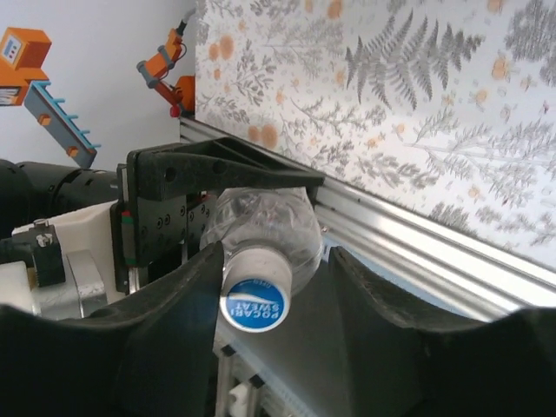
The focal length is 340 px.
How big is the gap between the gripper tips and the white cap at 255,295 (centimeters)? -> Looks like 2 centimeters.
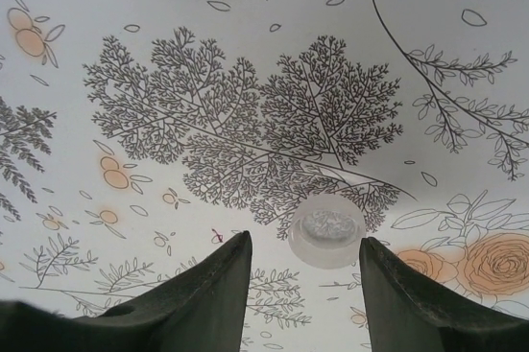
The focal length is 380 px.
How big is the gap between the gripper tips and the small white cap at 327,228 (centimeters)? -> Looks like 2 centimeters.
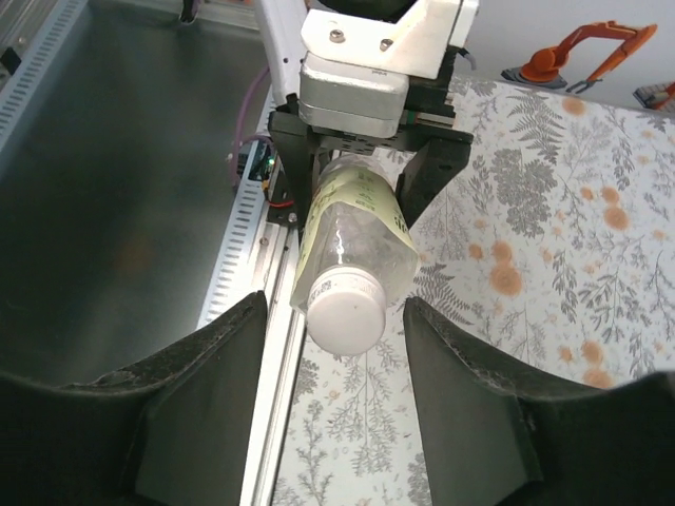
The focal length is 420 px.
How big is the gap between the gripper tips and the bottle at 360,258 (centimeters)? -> Looks like 3 centimeters.
